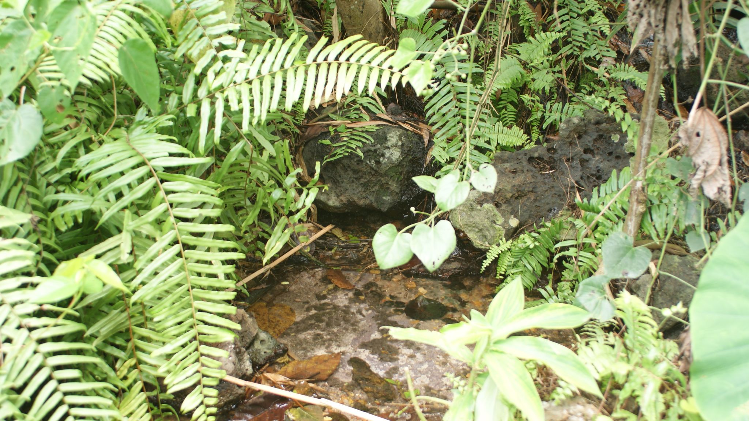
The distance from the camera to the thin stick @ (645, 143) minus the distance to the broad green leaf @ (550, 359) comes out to 27.6 centimeters.
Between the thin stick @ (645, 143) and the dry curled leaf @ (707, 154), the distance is 19.0 centimeters.
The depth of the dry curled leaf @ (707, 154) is 91.3 centimeters.
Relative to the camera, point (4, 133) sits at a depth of 91.3 centimeters.
